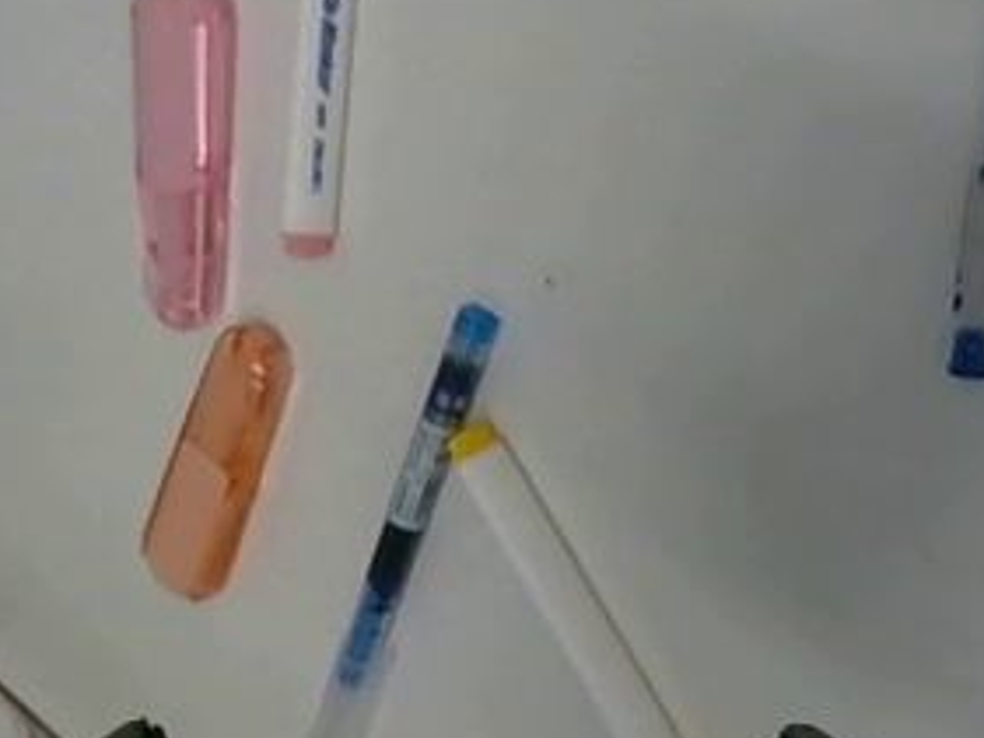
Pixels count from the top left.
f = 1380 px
Prompt: If a waterline drawn on the image rose steadily from its bottom edge, which of the pink highlighter seen at <180, 19> or the orange highlighter seen at <197, 526> would it reach last?
Response: The pink highlighter

Prompt: If this photo were cut into a left photo and a right photo, which one, right or left, would the orange highlighter seen at <197, 526> mostly fit into?
Response: Left

Prompt: With sorted(objs, key=lambda o: o.x), would the orange highlighter seen at <197, 526> appear before or after a detection at the image's centre column?
Response: Before

